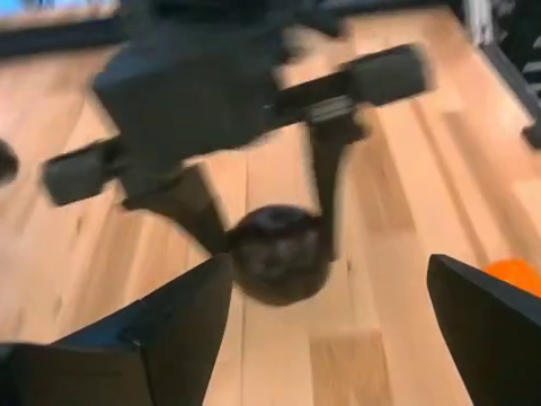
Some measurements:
Checking: how far is the point at [471, 387] from my camera right now, in centimetres?

8.1 centimetres

Is the point at [28, 294] at less than 60 centimetres from the camera? Return a boolean.

true

Which is closer: the point at [191, 210], the point at [91, 238]?

the point at [191, 210]

what is distance of the point at [471, 166] to the camera
[centimetres]

30.6 centimetres

Along the viewing direction, how far away is the point at [17, 310], in centimetres?

28.7 centimetres

From where this photo was taken, how far away is the point at [386, 135], in centimetres?

34.7 centimetres

